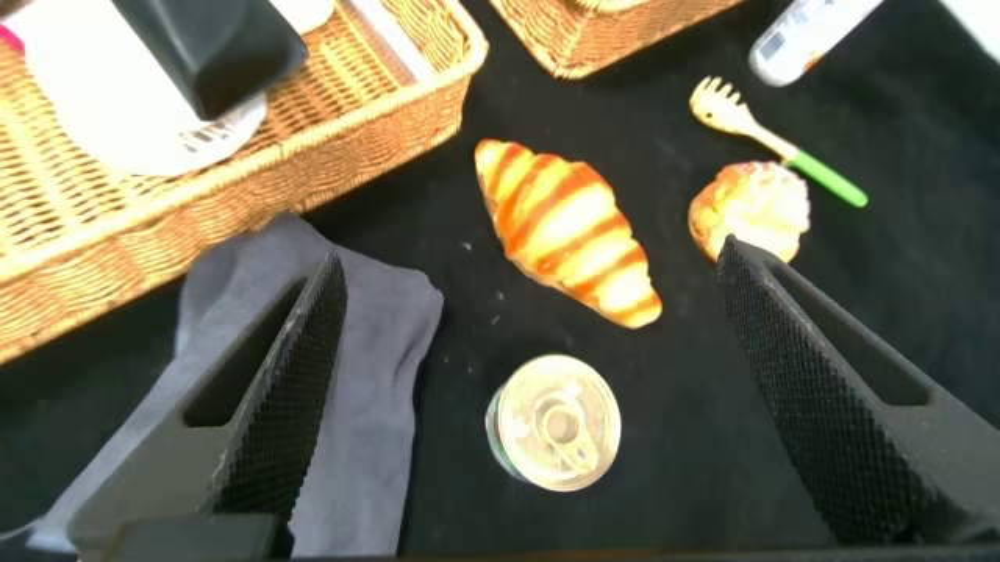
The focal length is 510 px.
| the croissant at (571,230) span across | 7.5 cm. |
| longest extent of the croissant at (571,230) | 12.5 cm. |
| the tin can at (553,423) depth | 25.6 cm. |
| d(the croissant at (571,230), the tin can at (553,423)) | 11.1 cm. |
